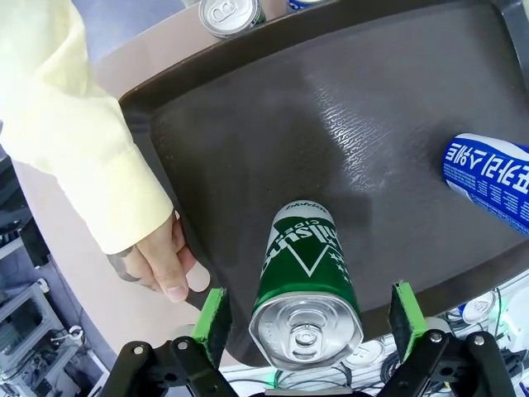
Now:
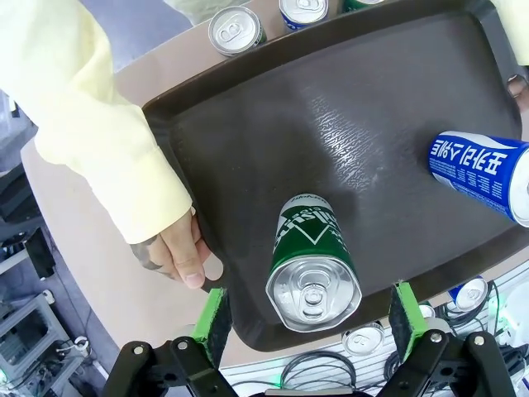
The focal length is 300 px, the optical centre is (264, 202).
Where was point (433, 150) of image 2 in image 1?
[448, 155]
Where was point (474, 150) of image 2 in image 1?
[499, 161]
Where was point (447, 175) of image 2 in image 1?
[465, 186]
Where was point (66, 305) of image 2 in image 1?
[61, 294]
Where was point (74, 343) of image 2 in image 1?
[69, 332]
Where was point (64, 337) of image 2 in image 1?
[59, 326]
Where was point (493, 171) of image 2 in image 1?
[524, 189]
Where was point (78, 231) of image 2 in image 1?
[65, 226]
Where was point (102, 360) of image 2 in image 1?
[97, 349]
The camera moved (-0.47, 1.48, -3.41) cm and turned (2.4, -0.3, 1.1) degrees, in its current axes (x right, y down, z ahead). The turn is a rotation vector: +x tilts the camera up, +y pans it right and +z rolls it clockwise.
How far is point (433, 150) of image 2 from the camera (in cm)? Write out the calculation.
Same point in image 1: (448, 155)
Lens distortion: too large to triangulate
Estimated depth ≈ 23.9 cm
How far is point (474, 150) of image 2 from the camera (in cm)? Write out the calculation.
Same point in image 1: (499, 161)
Lens distortion: too large to triangulate
Estimated depth ≈ 17.6 cm
